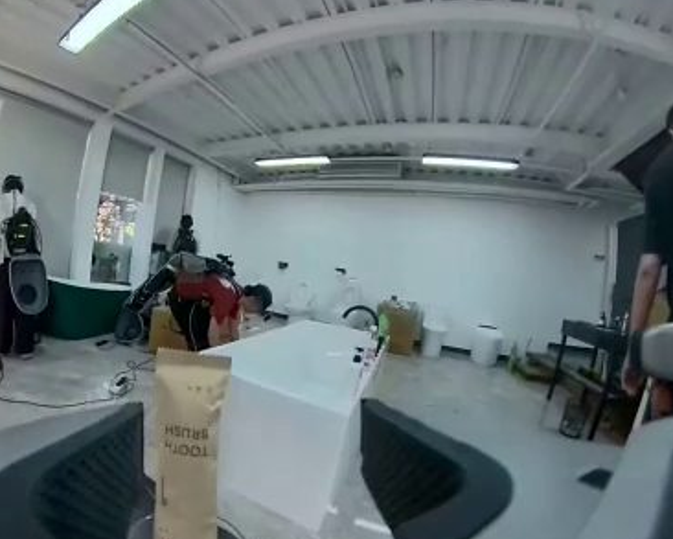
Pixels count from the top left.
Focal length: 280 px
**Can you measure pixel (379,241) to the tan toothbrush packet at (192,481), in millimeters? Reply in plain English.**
The actual distance between pixel (379,241) and the tan toothbrush packet at (192,481) is close to 4779 mm.

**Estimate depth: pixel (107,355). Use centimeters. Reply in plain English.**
Pixel (107,355) appears at a camera distance of 182.7 cm.

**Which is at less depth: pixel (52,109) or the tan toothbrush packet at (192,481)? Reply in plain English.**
From the camera's viewpoint, the closer of pixel (52,109) and the tan toothbrush packet at (192,481) is the tan toothbrush packet at (192,481).

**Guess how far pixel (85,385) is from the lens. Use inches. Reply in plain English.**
The depth of pixel (85,385) is 51.5 in.

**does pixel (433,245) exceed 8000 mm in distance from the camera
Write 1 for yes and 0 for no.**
0

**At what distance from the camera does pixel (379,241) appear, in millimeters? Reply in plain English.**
Pixel (379,241) has a depth from the camera of 4798 mm.

